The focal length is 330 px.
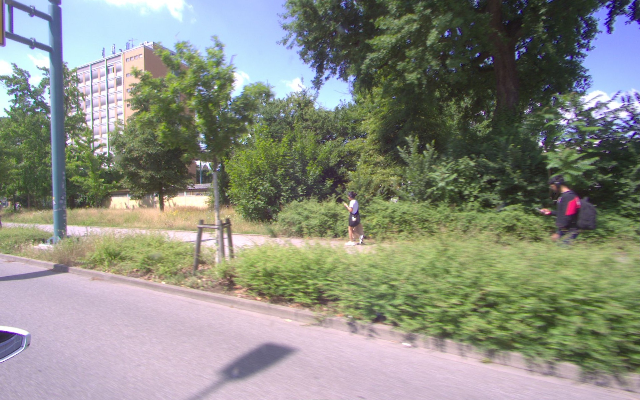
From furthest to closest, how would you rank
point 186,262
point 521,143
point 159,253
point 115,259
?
1. point 521,143
2. point 115,259
3. point 186,262
4. point 159,253

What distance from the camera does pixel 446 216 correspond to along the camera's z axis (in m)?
9.47

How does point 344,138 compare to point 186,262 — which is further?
point 344,138

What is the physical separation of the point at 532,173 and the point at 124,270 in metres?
10.8

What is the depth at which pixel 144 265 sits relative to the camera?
691cm

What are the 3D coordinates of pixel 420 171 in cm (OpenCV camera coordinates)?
(321, -106, 1052)

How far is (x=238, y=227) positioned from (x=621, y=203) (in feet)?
42.8

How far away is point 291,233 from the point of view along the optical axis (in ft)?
41.0

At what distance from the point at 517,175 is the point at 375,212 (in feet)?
14.2

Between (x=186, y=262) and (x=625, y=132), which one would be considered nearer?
(x=186, y=262)

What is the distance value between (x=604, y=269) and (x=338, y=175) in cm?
1979

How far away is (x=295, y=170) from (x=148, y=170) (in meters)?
13.0

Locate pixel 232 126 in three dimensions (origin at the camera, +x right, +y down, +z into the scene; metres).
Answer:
(-1.65, -1.43, 6.14)

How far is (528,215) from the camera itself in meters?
8.65

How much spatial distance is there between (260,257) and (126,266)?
10.6 ft

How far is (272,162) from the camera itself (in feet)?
57.1

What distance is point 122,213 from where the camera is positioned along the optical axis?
23543 mm

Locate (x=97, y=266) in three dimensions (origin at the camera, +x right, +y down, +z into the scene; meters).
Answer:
(-5.22, 1.35, 7.68)

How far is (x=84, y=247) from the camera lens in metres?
8.76

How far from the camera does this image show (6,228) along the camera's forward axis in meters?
12.6

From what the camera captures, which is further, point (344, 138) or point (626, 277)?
point (344, 138)

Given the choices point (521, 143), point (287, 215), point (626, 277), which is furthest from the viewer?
point (287, 215)

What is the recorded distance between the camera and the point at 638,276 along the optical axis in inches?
132
